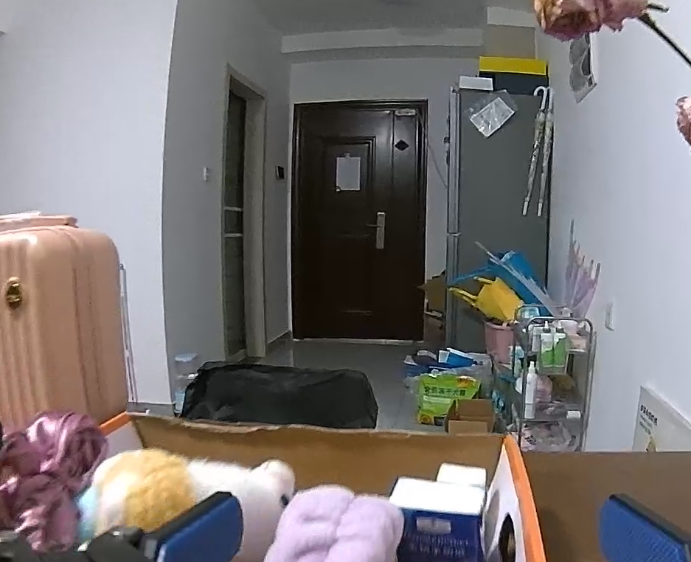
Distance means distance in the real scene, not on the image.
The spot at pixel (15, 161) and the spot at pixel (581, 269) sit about 315.2 centimeters from each other.
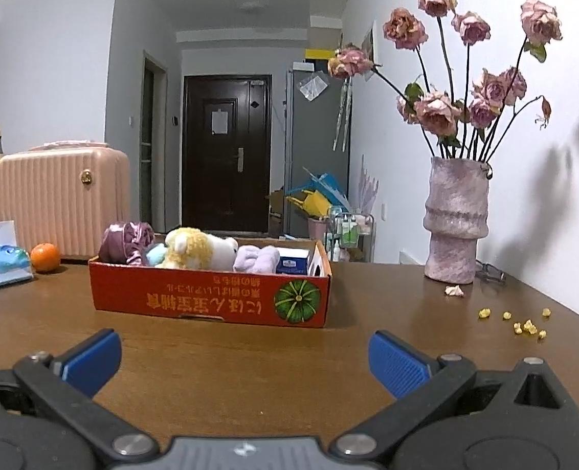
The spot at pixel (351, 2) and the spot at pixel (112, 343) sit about 358.2 centimeters from each other.
